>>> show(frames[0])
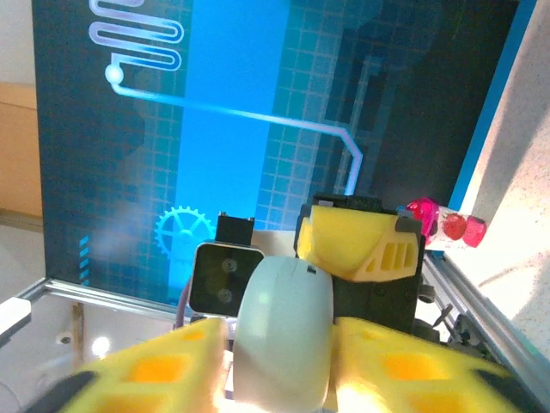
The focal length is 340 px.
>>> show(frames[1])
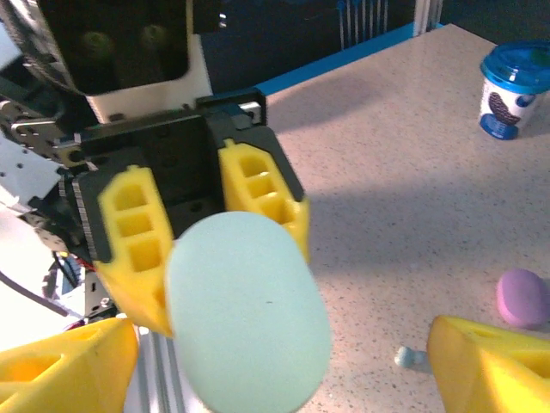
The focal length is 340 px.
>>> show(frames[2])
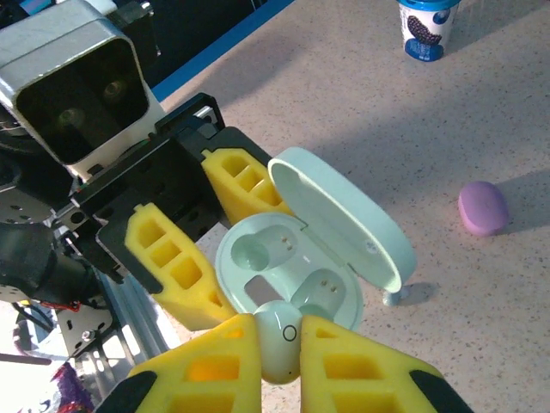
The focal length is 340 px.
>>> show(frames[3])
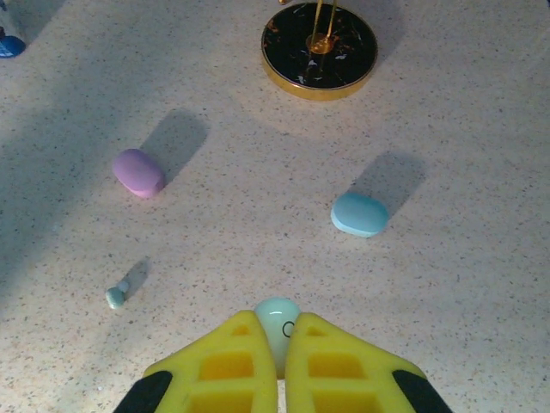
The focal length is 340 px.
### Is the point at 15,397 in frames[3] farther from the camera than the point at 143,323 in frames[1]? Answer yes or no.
Yes

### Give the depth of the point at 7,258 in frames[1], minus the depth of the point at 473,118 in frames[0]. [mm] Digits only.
-119

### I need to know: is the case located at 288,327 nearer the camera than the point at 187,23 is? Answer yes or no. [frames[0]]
Yes

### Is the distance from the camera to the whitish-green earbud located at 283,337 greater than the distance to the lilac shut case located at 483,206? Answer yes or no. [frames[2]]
No

